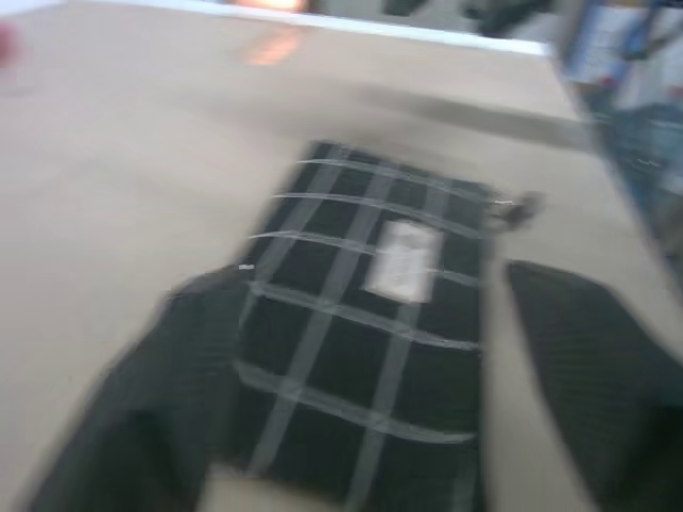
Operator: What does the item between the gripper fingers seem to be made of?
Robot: It seems to be made of dark fabric or mesh.
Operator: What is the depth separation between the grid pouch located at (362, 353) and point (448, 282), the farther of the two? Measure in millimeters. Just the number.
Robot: 40
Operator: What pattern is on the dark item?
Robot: A light grey grid of lines
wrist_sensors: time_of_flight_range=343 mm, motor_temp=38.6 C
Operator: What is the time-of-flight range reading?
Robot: 343 mm
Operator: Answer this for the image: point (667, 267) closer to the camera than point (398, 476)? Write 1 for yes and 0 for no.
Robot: 0
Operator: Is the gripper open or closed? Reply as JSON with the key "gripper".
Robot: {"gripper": "open"}
